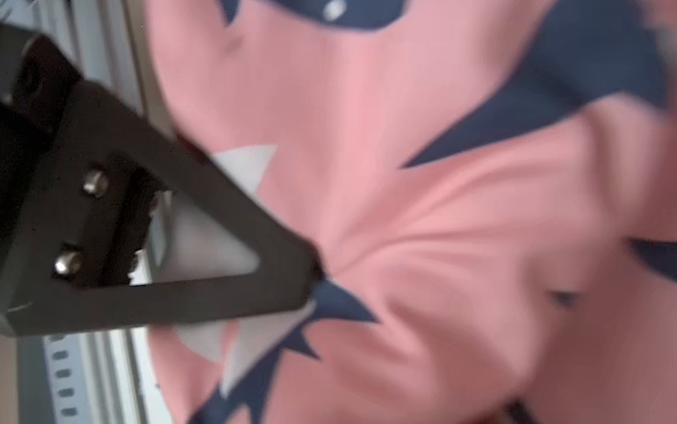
[request] nearer the camera? the spot at [415, 19] or the spot at [246, 320]
[reply] The spot at [415, 19].
[request] distance camera the spot at [46, 162]
(in inches)
[reply] 4.3 inches.
[request] What is the distance between the camera and the spot at [112, 362]? (in inches)
[reply] 9.3 inches.
[request] Calculate the distance from the spot at [484, 145] to the spot at [312, 371]. (in inches)
[reply] 1.9 inches.
